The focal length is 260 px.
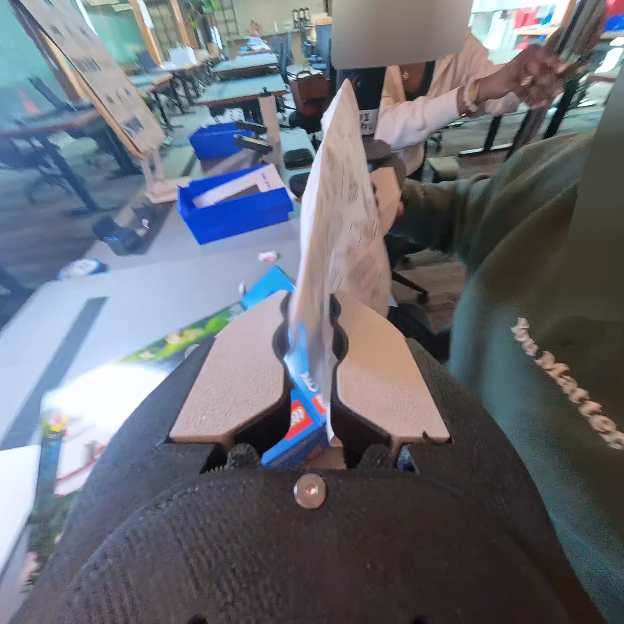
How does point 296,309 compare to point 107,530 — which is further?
point 296,309

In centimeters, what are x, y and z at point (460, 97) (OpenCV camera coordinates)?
(33.8, -48.9, 59.5)

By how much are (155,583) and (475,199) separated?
1.494 feet

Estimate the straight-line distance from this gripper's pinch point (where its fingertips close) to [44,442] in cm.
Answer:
34.4

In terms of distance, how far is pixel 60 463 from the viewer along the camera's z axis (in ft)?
0.850

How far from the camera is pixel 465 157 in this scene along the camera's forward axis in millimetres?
2799

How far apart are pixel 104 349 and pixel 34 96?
19.837 feet

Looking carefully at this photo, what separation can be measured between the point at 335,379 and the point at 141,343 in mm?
491

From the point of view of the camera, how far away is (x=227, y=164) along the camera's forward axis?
0.929 m

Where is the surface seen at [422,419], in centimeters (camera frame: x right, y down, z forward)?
(2.8, 2.8, 6.7)

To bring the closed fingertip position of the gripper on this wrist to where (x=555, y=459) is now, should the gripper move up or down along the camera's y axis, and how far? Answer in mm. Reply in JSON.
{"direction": "down", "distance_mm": 129}

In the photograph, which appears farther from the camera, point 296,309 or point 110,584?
point 296,309

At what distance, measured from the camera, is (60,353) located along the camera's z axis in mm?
466

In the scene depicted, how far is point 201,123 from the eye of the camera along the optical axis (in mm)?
4894

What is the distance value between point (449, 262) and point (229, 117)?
248.9cm

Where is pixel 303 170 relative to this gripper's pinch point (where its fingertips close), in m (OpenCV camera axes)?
(-0.033, -0.564, 0.915)

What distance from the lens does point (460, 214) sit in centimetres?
38.8

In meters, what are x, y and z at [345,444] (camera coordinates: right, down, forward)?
(0.010, 0.039, 0.077)

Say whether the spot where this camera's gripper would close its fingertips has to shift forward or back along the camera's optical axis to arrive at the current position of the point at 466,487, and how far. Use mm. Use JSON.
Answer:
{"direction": "back", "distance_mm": 90}

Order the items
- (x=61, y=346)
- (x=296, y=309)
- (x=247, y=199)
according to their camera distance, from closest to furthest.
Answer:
(x=296, y=309), (x=61, y=346), (x=247, y=199)

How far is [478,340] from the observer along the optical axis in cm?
28.8

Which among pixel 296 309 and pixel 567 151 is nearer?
pixel 296 309

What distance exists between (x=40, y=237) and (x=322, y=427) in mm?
3473

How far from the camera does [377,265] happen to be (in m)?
0.182

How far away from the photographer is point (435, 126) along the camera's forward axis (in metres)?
0.662

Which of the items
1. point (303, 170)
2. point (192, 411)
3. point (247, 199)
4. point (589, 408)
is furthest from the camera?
point (303, 170)

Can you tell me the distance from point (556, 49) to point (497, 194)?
41.2cm
